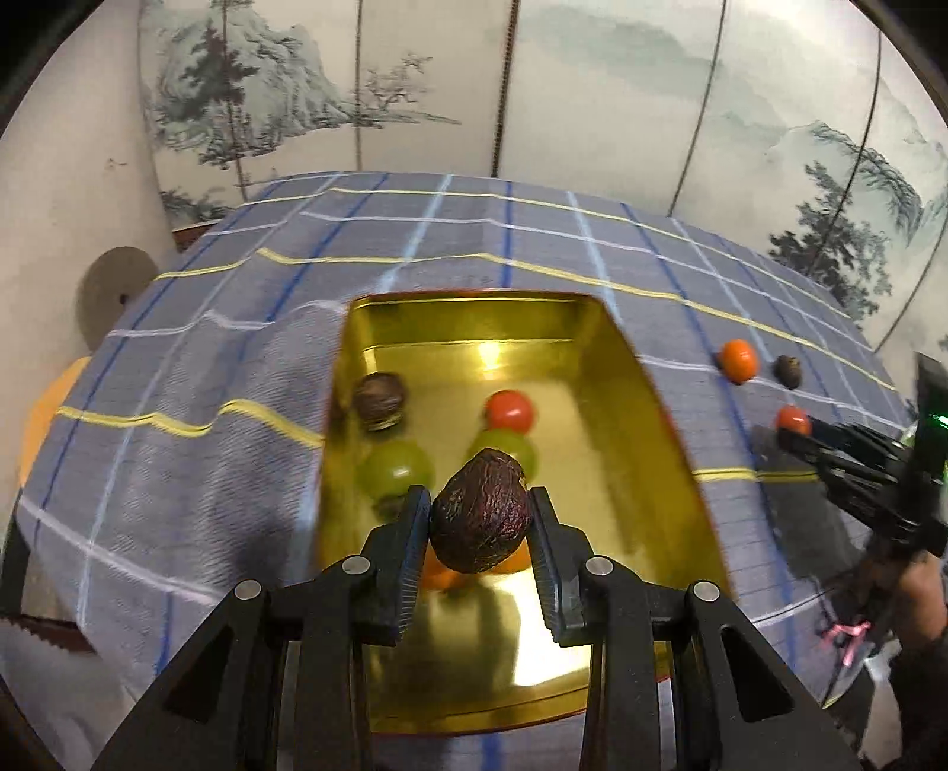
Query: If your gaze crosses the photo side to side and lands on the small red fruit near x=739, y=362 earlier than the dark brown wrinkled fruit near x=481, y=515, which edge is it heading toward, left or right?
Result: left
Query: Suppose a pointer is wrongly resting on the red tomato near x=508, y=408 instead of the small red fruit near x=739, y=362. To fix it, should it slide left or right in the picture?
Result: right
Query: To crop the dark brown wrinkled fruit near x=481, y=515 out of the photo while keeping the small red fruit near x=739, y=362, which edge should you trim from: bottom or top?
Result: bottom
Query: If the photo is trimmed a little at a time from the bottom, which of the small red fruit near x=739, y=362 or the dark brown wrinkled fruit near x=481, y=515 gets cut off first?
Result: the dark brown wrinkled fruit
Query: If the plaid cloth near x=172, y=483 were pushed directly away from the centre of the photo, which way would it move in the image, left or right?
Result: left
